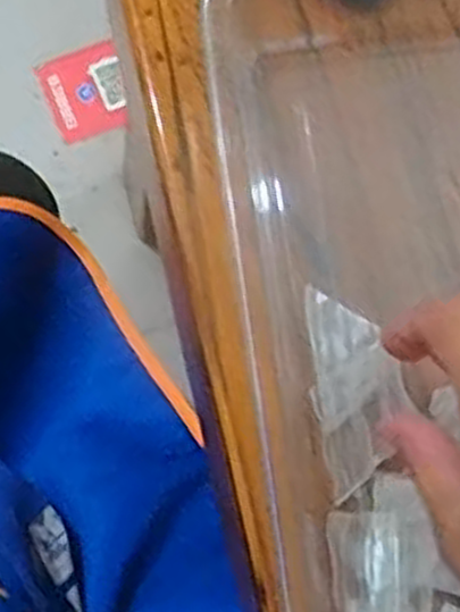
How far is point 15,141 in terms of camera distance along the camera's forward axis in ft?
3.891

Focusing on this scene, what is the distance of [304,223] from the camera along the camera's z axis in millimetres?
368

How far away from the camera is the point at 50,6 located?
1181 millimetres

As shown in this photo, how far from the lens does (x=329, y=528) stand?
1.128 feet

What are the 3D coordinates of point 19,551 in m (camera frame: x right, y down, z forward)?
(-0.108, 0.126, 0.462)

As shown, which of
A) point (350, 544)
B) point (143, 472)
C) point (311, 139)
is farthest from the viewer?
point (143, 472)

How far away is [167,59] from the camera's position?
1.239 feet

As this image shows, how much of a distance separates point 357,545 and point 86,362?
0.334 m

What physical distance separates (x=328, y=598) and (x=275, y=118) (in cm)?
18.7

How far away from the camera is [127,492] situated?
580 millimetres

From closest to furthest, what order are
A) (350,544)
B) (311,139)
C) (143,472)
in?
(350,544) < (311,139) < (143,472)

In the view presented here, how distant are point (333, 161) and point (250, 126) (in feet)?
0.123

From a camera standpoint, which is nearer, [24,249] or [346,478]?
[346,478]

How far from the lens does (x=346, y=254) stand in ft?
1.205

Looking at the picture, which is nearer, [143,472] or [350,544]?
[350,544]

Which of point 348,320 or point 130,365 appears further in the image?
point 130,365

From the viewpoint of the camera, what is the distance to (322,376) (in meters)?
0.349

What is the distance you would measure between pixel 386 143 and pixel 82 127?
85.6cm

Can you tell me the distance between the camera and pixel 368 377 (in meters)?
0.347

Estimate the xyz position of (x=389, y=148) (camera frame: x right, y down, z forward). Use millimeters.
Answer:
(66, -66, 381)

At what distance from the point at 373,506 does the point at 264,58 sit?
0.602 ft

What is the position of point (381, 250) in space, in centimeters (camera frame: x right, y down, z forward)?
(6.0, -2.3, 36.9)

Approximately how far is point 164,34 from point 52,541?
29.0 cm
